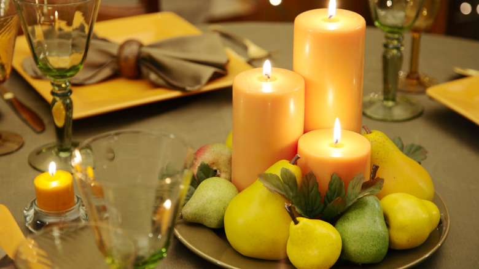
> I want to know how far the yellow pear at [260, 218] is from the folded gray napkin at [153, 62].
43.0 centimetres.
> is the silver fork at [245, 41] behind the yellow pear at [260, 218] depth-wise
Yes.
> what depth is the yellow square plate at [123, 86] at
110.6 centimetres.
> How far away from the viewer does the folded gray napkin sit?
110.7 centimetres.
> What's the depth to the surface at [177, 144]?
72.0 centimetres.
